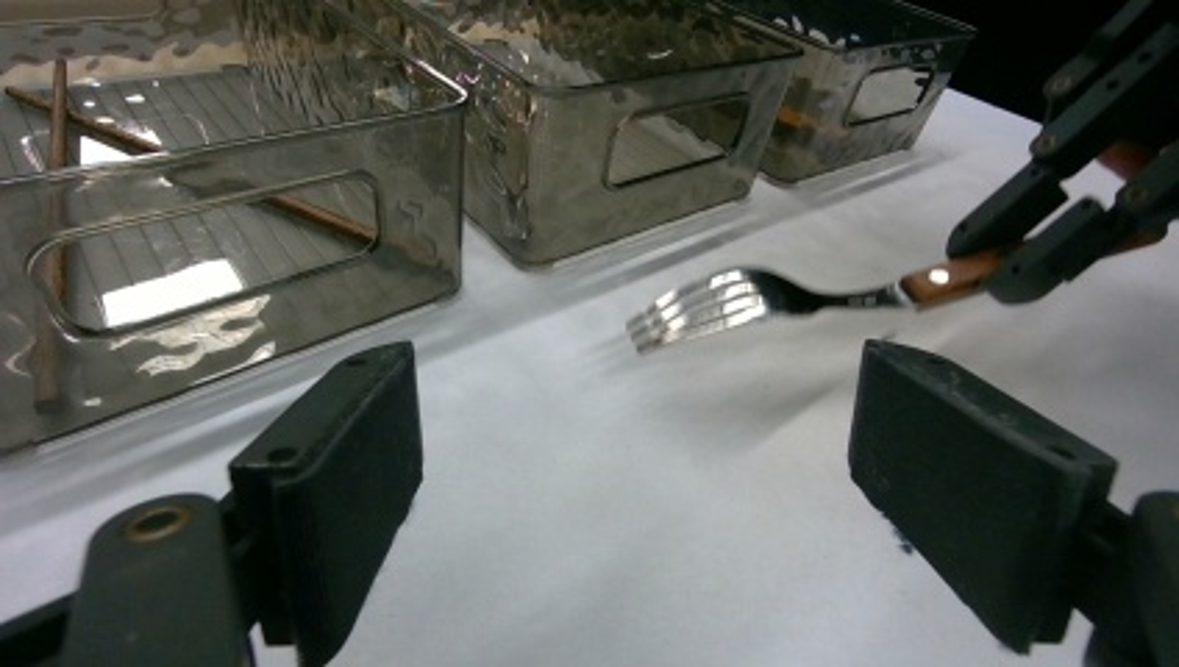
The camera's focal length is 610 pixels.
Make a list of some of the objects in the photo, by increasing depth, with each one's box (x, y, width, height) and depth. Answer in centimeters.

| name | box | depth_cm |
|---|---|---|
| brown wooden chopstick | [33, 58, 37, 353] | 14.9 |
| clear gray plastic bin | [0, 3, 467, 450] | 15.5 |
| clear gray plastic bin | [336, 0, 462, 270] | 22.3 |
| brown wooden chopstick | [6, 86, 369, 159] | 28.0 |
| clear gray plastic bin | [717, 0, 259, 183] | 32.3 |

